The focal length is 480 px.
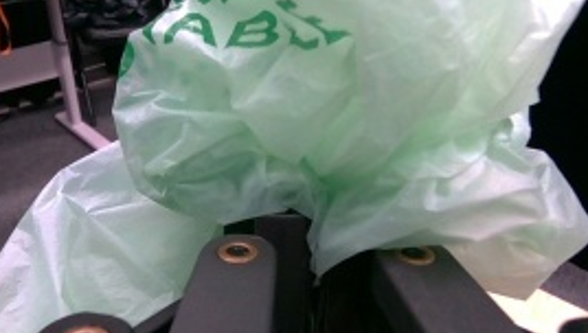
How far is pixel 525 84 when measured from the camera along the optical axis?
0.079 meters

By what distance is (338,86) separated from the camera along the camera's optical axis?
0.074 meters

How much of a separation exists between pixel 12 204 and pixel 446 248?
1763 mm

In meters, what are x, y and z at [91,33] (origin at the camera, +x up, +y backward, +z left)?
(0.550, -1.901, 0.841)

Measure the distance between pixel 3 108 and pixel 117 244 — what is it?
232.1 cm

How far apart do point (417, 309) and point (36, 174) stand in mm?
1911

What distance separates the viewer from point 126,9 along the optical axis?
2.010 m

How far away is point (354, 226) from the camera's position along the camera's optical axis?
77 mm

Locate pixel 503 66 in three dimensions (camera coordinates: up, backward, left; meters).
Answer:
(0.016, -0.077, -0.033)

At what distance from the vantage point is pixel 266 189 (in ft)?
0.279

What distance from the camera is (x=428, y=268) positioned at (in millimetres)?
74

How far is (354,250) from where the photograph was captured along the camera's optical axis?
0.078 m

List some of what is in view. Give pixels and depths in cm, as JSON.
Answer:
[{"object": "crumpled bag", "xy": [343, 77], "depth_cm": 7.4}]

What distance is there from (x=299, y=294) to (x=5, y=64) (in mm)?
1999

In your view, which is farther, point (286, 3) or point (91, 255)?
point (91, 255)

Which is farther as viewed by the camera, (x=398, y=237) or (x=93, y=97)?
(x=93, y=97)

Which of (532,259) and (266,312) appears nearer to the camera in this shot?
(266,312)

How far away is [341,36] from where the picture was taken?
0.233 feet
